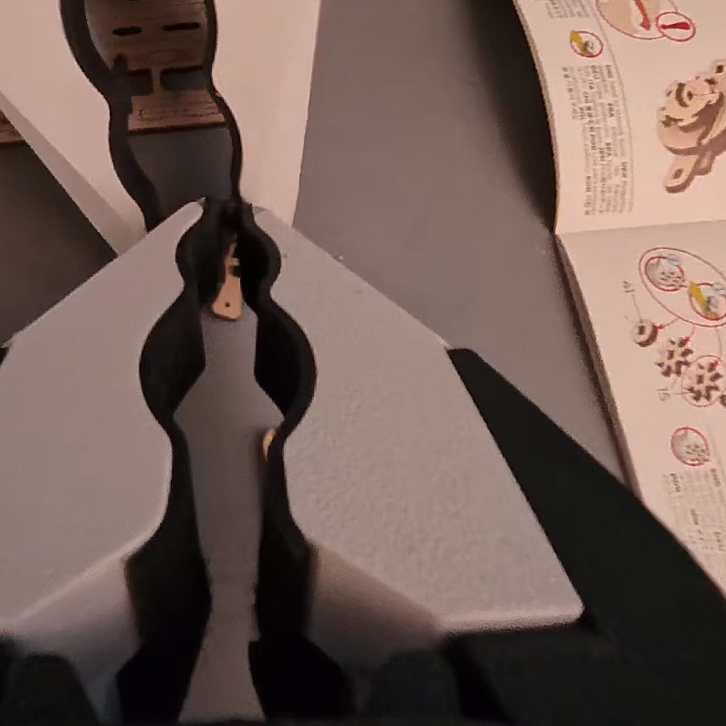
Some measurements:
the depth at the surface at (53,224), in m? roughly 0.170 meters
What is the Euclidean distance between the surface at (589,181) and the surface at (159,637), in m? roughly 0.149 meters
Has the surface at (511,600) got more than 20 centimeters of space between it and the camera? nope
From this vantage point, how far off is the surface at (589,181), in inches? roughly 7.7 inches
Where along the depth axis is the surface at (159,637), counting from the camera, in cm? roughly 15.2 centimeters
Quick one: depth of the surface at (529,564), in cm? roughly 7.5 centimeters
